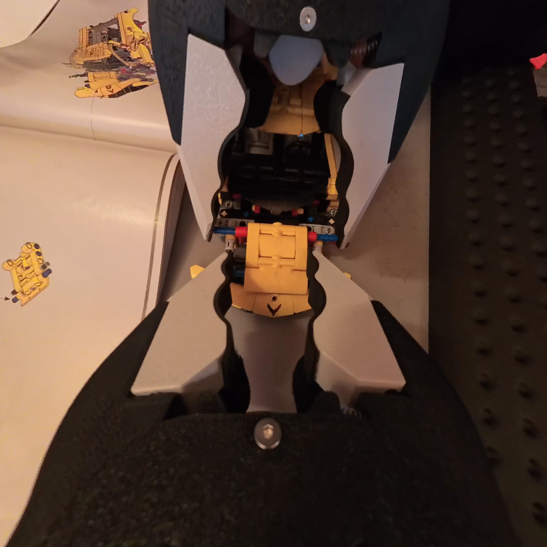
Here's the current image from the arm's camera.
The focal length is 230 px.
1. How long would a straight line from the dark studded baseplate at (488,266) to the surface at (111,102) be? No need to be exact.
Roughly 325 mm.
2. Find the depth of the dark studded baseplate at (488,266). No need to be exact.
Roughly 180 mm.
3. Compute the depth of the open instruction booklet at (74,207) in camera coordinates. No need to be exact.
Roughly 162 mm.
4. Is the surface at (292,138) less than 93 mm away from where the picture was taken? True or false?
False.
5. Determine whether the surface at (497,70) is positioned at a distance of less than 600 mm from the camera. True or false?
True.
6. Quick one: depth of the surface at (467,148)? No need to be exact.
Roughly 217 mm.
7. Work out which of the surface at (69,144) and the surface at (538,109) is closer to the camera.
The surface at (69,144).
